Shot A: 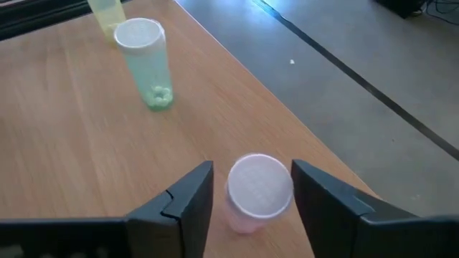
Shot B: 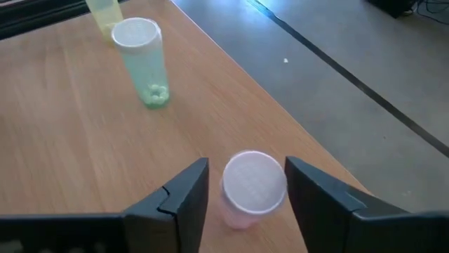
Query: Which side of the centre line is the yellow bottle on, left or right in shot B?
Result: Left.
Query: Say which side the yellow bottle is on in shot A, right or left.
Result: Left.
